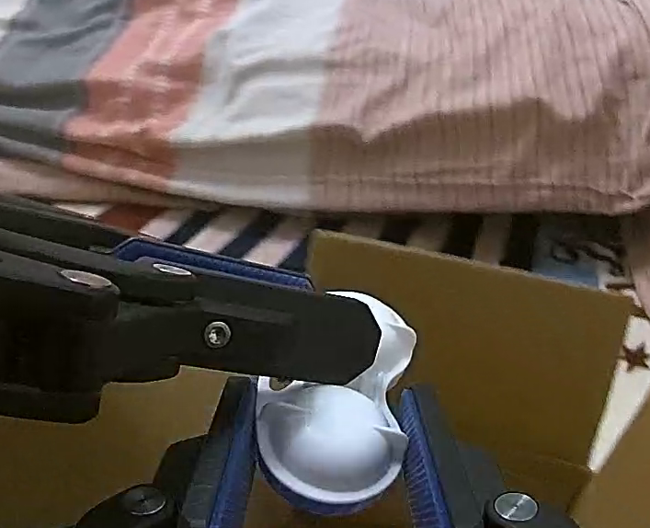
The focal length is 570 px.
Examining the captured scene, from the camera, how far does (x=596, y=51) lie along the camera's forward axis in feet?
1.507

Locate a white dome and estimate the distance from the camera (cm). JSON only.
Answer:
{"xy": [332, 441], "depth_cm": 10.7}

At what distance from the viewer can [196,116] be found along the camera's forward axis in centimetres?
60.5

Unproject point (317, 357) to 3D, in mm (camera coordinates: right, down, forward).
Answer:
(-1, 18, 108)

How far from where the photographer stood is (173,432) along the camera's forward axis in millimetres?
191

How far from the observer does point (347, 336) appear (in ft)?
0.365

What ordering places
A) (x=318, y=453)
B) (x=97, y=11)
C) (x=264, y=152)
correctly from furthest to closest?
(x=97, y=11)
(x=264, y=152)
(x=318, y=453)

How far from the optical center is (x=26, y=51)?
67.8cm

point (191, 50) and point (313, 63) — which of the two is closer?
point (313, 63)

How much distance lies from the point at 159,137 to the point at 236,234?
142 millimetres

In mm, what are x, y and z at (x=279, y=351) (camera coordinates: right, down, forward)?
(-8, 16, 100)

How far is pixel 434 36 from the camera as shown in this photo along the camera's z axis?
569mm

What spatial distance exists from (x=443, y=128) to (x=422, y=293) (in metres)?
0.333

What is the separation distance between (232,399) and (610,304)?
5.65 inches

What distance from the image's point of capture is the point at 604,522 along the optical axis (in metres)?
0.160

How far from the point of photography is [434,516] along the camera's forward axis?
8.2 cm

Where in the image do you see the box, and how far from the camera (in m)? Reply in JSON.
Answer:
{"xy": [507, 326], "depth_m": 0.202}

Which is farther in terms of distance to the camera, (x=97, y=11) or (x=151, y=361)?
(x=97, y=11)

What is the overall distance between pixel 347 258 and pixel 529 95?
338 mm

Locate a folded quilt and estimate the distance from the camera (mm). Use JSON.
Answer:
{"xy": [323, 86], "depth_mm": 565}
